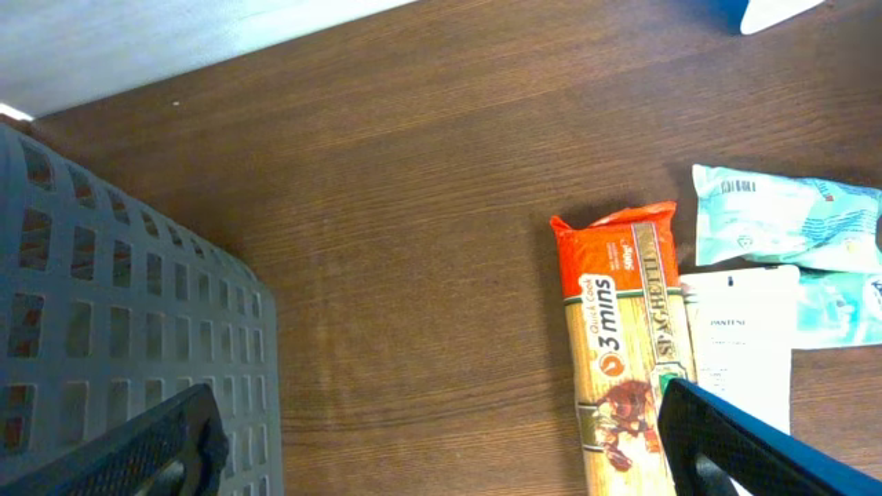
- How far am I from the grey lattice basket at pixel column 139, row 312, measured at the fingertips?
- 8.2 inches
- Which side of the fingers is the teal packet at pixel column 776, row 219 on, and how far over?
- Right by 9.5 inches
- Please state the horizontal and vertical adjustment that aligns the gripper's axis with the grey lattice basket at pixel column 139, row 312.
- Left by 6.2 inches; down by 2.3 inches
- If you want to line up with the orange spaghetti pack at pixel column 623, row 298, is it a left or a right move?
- Right
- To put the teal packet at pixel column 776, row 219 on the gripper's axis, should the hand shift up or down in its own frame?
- Down
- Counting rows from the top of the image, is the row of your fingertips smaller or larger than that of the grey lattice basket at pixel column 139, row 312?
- Larger
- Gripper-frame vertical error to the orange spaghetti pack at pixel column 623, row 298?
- Down by 4.0 inches
